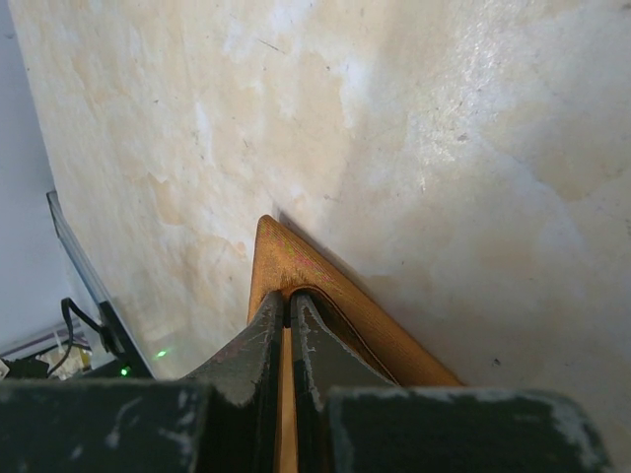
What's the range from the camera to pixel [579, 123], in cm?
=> about 7 centimetres
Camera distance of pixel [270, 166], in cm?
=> about 14 centimetres
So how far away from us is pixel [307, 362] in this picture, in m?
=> about 0.08 metres
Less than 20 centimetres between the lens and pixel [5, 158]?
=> no
